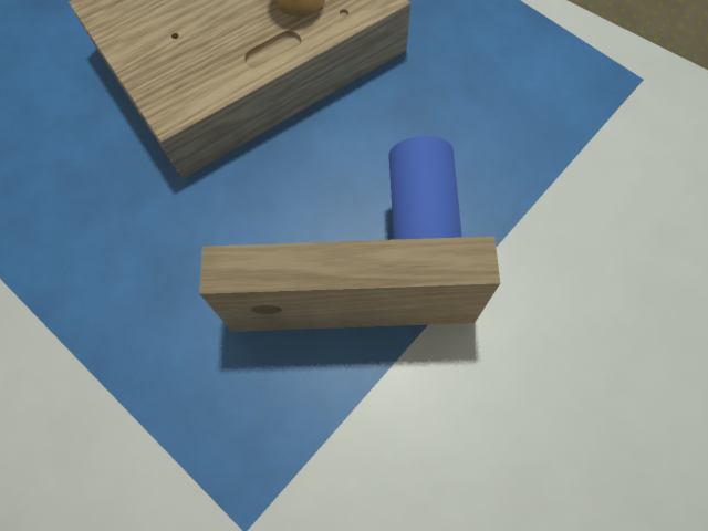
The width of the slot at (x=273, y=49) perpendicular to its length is 0.018 m.
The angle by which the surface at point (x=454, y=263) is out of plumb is 90°.
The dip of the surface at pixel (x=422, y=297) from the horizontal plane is 90°.
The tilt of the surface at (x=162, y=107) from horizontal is 0°.
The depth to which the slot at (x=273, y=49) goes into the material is 0.005 m.
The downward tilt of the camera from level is 70°.
